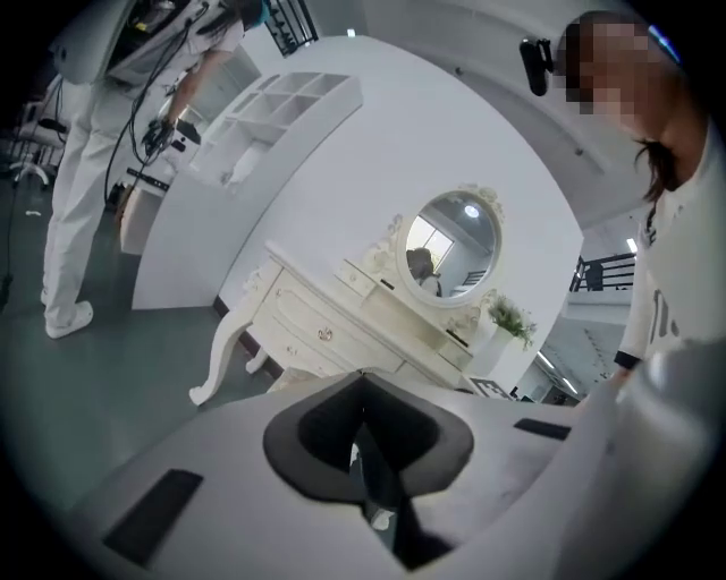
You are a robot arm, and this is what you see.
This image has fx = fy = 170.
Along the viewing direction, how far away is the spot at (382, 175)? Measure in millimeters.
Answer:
About 904 mm.
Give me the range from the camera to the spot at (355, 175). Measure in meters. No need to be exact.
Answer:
About 0.93 m.
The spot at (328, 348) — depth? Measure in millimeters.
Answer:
About 413 mm.
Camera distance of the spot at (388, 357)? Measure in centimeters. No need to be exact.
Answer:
About 41 cm.
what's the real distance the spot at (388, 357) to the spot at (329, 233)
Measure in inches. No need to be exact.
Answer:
About 30 in.
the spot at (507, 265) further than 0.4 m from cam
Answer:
Yes.
